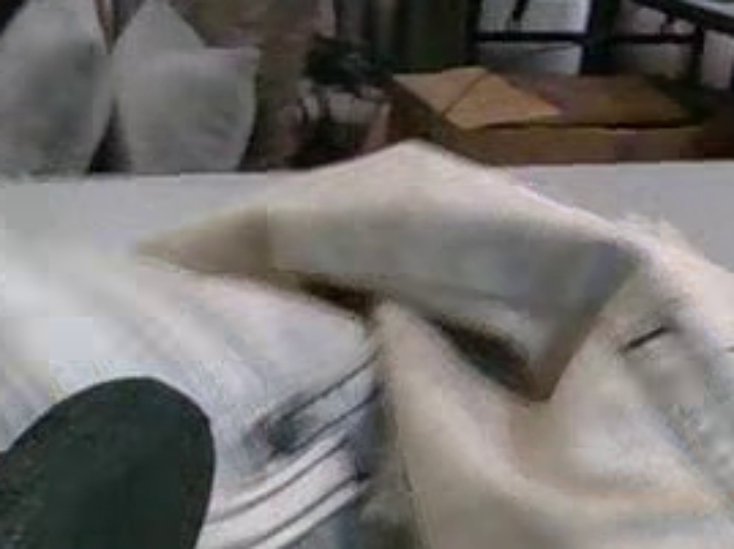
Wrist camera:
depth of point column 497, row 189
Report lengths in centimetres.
21.1 cm

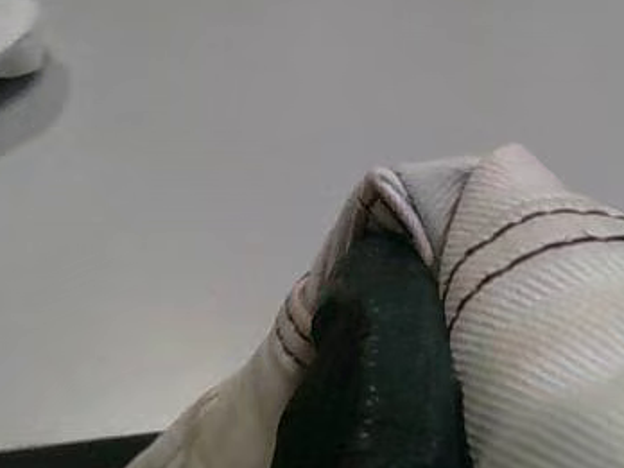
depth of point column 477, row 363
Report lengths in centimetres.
6.2 cm

